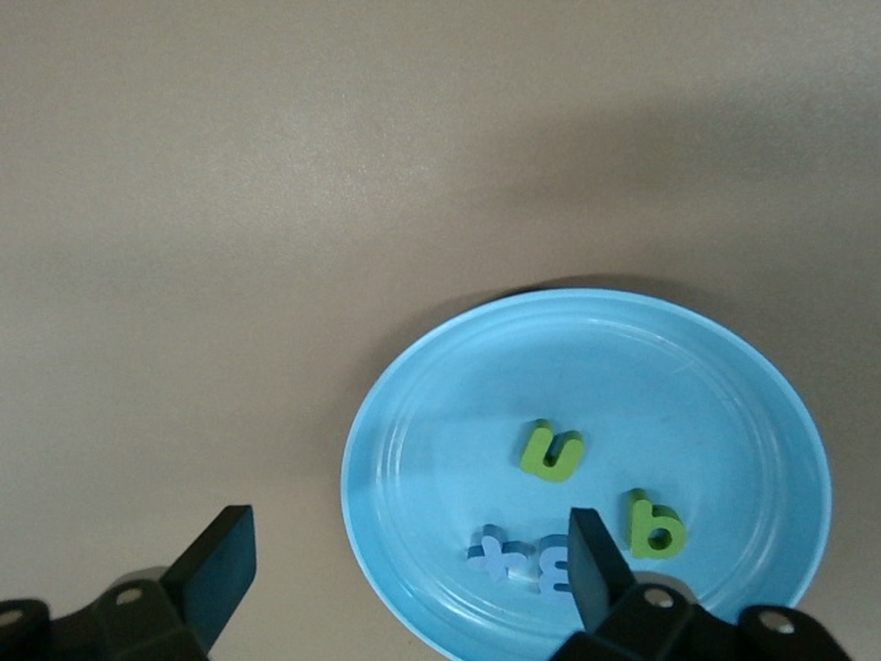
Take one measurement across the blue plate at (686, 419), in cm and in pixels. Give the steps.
Physical size ≈ 19.2 cm
Edges: (345, 515), (810, 419)
Size in the image = √((810 − 345)² + (515 − 419)²) = 475 px
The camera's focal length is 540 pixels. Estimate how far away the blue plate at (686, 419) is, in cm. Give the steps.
Distance = focal length × physical size / size in the image = 540 × 19.2 / 475 = 21.8 cm
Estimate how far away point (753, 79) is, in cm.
19.1
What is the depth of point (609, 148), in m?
0.204
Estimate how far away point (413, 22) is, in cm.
20.1
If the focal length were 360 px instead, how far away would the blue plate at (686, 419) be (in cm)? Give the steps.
Distance = focal length × physical size / size in the image = 360 × 19.2 / 475 = 14.6 cm
